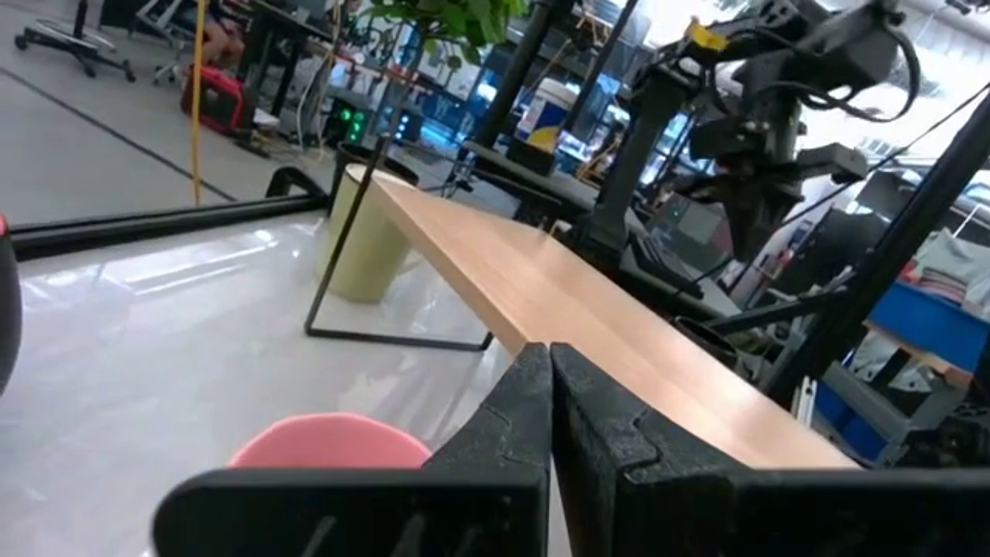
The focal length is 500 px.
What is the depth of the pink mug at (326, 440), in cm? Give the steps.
Physical span ≈ 6.7 cm
Endpoints: (251, 440), (419, 440)
Apparent span = 419 − 251 = 168 px
Distance from the camera = focal length × physical span ÷ apparent span = 500 × 6.7 ÷ 168 = 19.9 cm
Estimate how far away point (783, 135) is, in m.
0.461
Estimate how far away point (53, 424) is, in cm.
25.7
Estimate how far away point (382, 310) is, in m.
0.539
